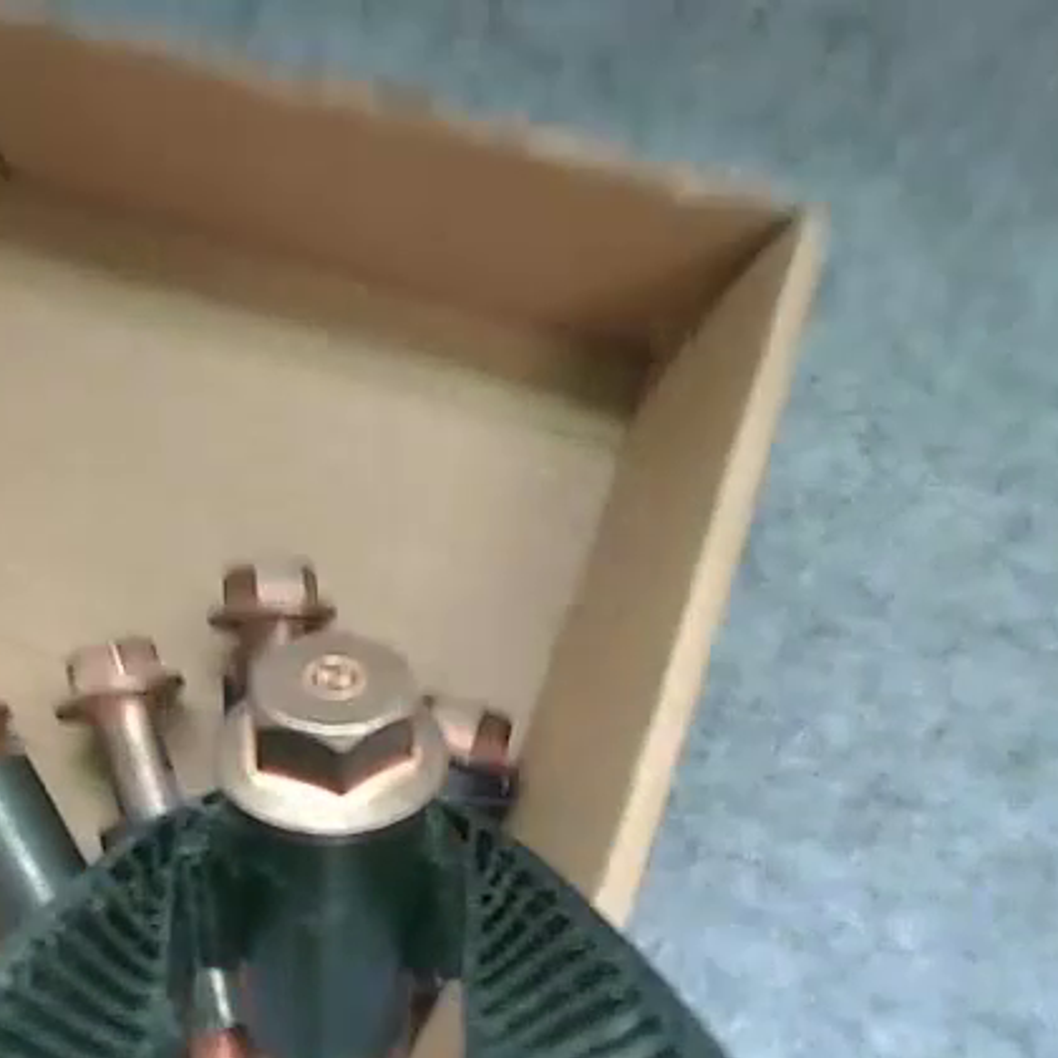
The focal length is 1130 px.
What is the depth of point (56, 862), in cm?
17.4
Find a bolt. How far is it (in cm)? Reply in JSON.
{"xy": [124, 686], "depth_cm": 17.4}
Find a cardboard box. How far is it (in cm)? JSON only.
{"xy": [46, 321], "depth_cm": 21.2}
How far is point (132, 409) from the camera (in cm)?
20.7
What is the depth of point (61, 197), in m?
0.217
